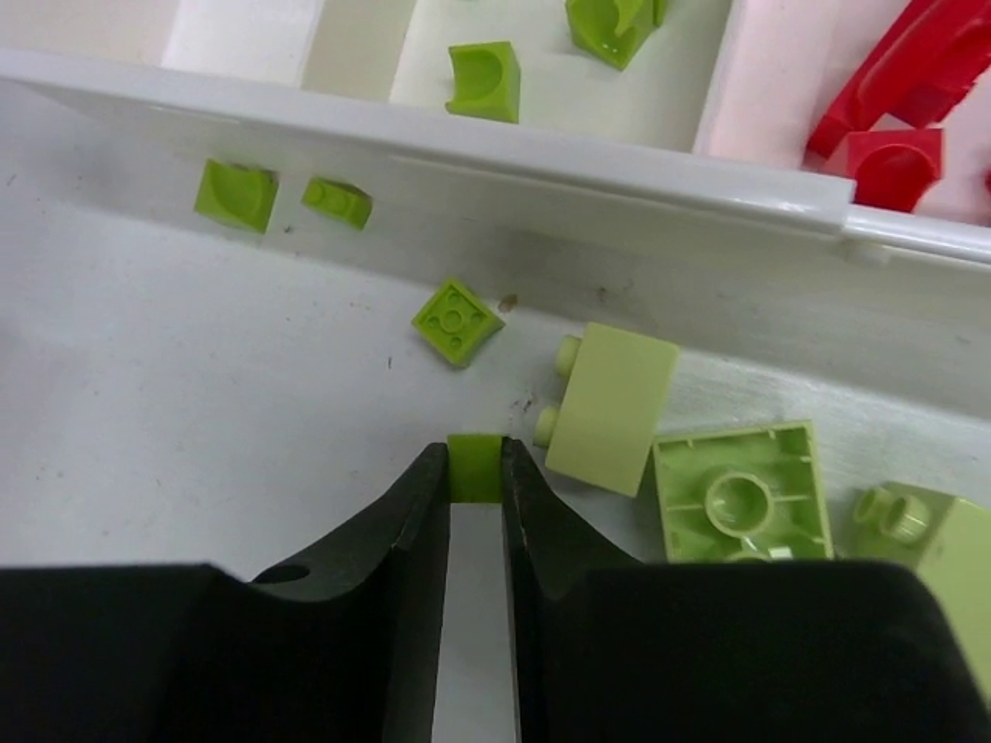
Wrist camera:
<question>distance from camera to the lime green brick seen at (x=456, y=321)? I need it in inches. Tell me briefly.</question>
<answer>It's roughly 6.0 in from the lens.</answer>
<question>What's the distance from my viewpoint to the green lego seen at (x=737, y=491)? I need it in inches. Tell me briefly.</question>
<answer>It's about 4.9 in away.</answer>
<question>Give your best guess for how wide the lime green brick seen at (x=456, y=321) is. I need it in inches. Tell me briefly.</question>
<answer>Around 0.7 in, I'd say.</answer>
